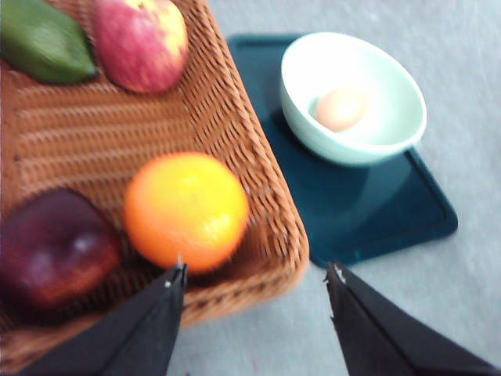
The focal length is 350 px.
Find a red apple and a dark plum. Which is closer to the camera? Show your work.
Red apple: pixel (141, 43), depth ≈ 26.2 cm
Dark plum: pixel (51, 251), depth ≈ 17.7 cm
Compare the depths: 17.7 < 26.2
Closer to the camera: dark plum
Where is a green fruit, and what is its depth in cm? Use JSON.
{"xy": [43, 43], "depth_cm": 25.7}
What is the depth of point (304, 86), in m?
0.36
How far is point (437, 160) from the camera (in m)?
0.39
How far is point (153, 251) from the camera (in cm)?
20.5
